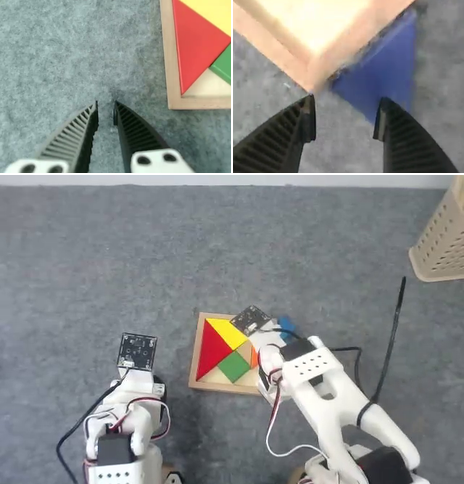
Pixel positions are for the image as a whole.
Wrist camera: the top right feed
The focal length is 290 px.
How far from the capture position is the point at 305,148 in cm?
15.0

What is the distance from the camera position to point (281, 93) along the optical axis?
134 mm

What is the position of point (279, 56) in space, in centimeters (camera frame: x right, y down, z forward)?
(-2.8, -1.2, 11.5)

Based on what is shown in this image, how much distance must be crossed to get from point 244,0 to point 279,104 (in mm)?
51

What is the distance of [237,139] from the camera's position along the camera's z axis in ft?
0.478

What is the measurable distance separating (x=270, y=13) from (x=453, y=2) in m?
0.074

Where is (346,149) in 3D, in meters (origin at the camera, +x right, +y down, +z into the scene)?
(-0.001, 0.032, 0.152)

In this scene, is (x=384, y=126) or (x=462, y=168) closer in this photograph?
(x=384, y=126)

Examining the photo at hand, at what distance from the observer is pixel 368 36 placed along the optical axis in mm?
114

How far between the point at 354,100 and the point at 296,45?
0.114 feet

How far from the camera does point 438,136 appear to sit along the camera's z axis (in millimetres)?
150

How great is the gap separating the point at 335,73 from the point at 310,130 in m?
0.027

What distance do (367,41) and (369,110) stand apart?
32 mm

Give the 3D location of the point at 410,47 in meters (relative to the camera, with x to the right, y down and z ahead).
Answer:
(0.025, -0.016, 0.116)

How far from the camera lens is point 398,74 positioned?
4.81 inches

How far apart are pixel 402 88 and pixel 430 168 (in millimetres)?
42

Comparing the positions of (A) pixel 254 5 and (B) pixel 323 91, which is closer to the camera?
(A) pixel 254 5

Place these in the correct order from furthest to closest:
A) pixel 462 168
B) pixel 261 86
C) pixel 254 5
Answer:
pixel 462 168 > pixel 261 86 > pixel 254 5

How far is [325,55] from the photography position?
0.117 metres

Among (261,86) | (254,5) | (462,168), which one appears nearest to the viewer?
(254,5)

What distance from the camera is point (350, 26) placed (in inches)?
4.52

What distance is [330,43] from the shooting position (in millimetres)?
119
